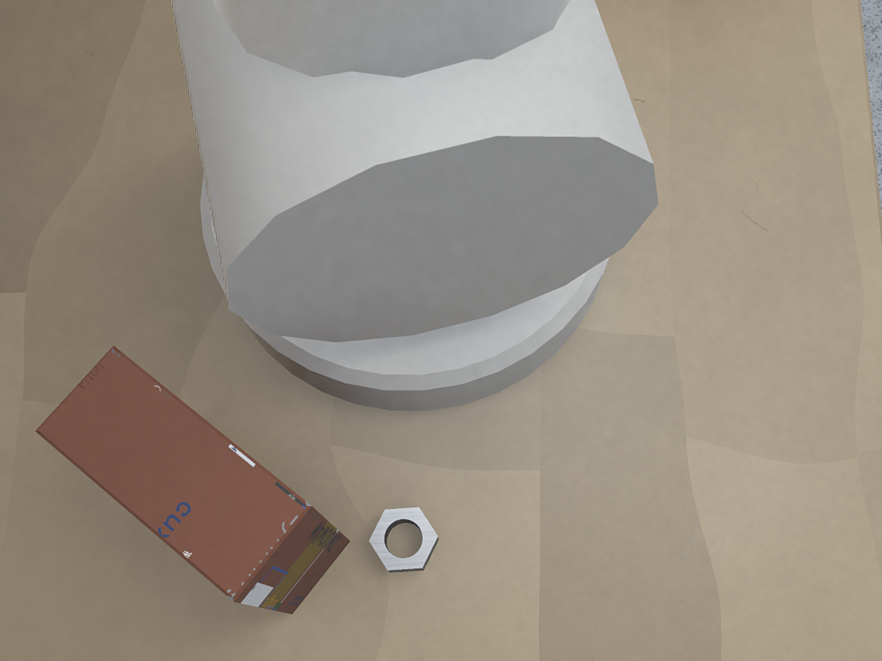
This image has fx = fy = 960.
**I want to know how far the nut at pixel (386,526) is from the camera. [centimeters]**
The nut at pixel (386,526) sits about 31.0 centimeters away.

**What's the difference between how far the box at pixel (193,486) is and how far the spot at (368,147) is from the camera in centimeters?**
That's about 5.6 centimeters.

**I'm trying to figure out how much farther back the spot at (567,294) is than the spot at (616,99). Any idea in centimeters?**
I'd say 9.3 centimeters.

**For the spot at (368,327) and the spot at (216,11), whose distance to the camera is larger?**
the spot at (368,327)

**What is the distance between the camera and the spot at (392,389) in centimeters?**
30.3 centimeters from the camera.

**Range to the spot at (703,205) in centimeters?**
The depth is 35.3 centimeters.

